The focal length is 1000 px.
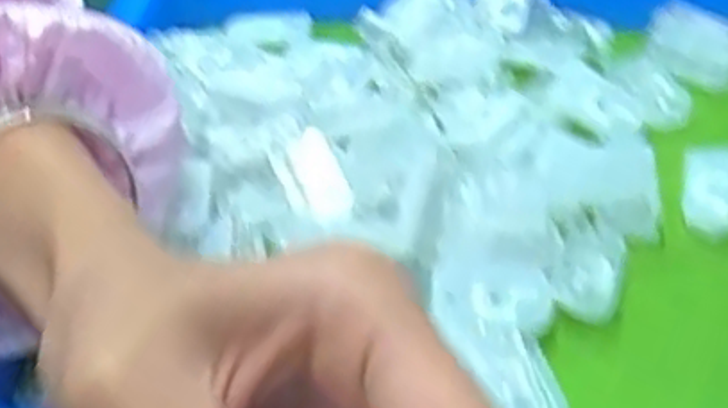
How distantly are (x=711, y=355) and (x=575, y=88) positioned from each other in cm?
11.6

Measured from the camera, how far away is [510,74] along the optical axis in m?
0.395

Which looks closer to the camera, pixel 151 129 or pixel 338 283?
pixel 338 283

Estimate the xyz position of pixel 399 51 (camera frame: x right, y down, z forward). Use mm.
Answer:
(14, -61, 399)

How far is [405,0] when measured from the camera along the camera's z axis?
1.382 ft

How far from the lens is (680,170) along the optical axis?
14.21 inches

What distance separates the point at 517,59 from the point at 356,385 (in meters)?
0.259

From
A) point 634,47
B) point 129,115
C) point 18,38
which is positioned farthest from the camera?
point 634,47

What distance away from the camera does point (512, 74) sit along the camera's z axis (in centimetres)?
39.5

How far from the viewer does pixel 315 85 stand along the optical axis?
15.03 inches

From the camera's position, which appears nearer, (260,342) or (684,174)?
(260,342)

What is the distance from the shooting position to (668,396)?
0.319 m

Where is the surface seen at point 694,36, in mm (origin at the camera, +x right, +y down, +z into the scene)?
(132, -67, 405)

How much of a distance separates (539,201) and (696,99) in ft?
0.331

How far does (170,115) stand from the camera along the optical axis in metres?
0.319

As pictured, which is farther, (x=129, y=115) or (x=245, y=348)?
(x=129, y=115)

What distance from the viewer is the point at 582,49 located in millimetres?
397

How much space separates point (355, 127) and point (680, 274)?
0.404 ft

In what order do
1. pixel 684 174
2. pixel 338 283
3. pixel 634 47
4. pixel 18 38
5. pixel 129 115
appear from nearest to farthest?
pixel 338 283, pixel 18 38, pixel 129 115, pixel 684 174, pixel 634 47

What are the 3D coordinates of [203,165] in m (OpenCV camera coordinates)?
(-0.058, -0.014, 0.356)

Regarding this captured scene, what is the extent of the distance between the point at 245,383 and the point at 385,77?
0.749ft

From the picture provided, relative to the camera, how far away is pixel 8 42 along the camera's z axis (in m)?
0.277
